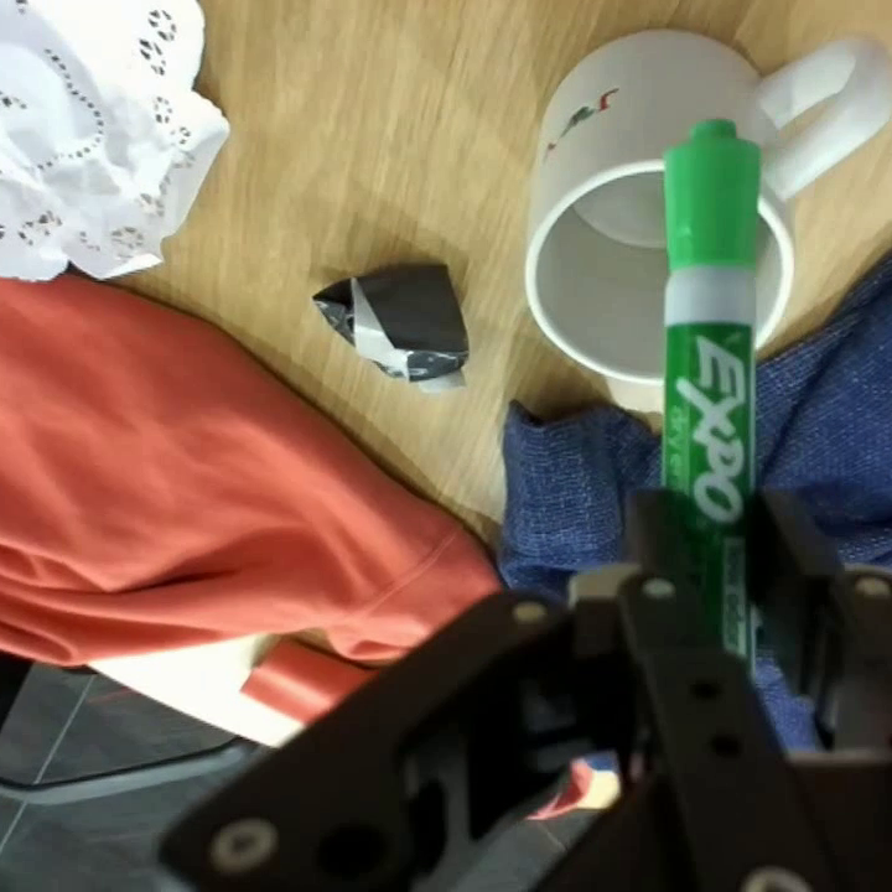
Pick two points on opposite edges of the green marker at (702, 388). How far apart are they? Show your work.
True size ≈ 1.6 cm
Edge pixels: (664, 388), (752, 389)
Size in the image = sqrt((752 - 664)^2 + (389 - 388)^2) = 88 px
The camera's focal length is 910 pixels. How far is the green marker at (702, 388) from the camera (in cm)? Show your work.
Distance = focal length * true size / size in the image = 910 * 1.6 / 88 = 16.5 cm
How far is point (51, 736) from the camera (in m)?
2.51
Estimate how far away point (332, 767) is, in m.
0.09
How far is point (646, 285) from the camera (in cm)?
37.5
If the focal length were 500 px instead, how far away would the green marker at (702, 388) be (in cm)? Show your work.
Distance = focal length * true size / size in the image = 500 * 1.6 / 88 = 9.1 cm
